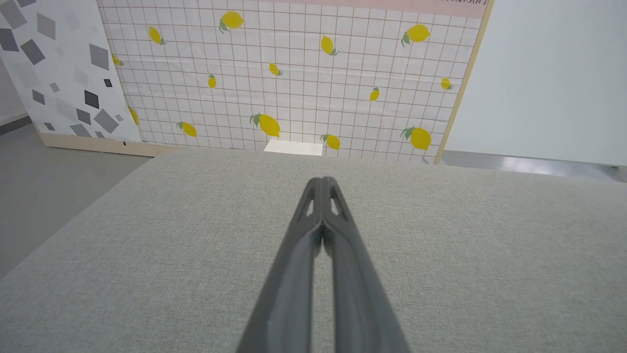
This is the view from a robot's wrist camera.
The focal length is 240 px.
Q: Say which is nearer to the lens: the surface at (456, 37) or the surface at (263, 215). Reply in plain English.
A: Looking at the surface at (456, 37) and the surface at (263, 215), the camera sits closer to the surface at (263, 215).
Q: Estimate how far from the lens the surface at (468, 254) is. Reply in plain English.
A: The surface at (468, 254) has a depth from the camera of 25.7 centimetres.
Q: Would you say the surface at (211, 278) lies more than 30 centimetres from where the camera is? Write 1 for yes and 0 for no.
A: 0
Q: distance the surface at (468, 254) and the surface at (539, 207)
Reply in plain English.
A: The actual distance between the surface at (468, 254) and the surface at (539, 207) is close to 18.3 centimetres.
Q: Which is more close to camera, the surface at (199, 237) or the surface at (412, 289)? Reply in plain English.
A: Between the surface at (199, 237) and the surface at (412, 289), the lens is nearest to the surface at (412, 289).
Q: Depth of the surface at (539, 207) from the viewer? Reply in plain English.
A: By my estimate, the surface at (539, 207) is 33.6 centimetres from the camera.
